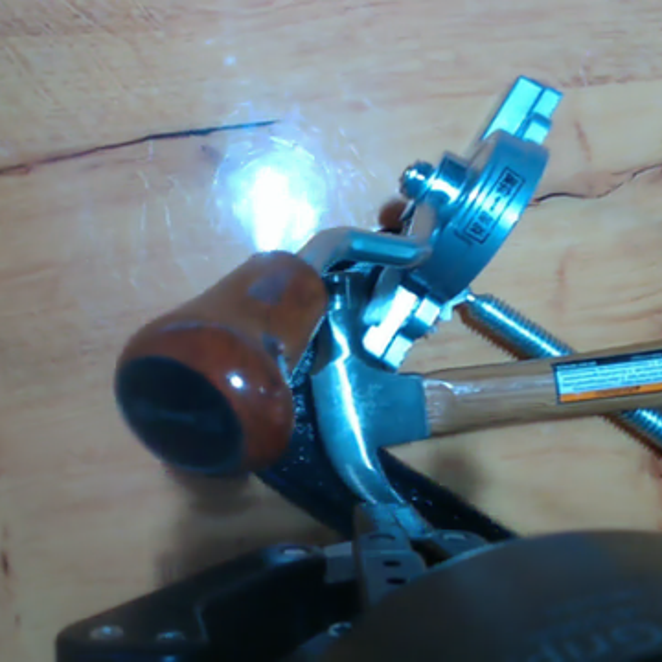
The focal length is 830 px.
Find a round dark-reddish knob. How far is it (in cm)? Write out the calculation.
Pixel: (203, 392)
Edges: (137, 333), (284, 374)
Apparent size = sqrt((284 - 137)^2 + (374 - 333)^2) = 153 px
Physical size ≈ 3.7 cm
Distance = focal length * physical size / apparent size = 830 * 3.7 / 153 = 20.1 cm
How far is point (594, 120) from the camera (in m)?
0.414
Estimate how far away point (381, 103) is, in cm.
41.5
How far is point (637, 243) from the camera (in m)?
0.414
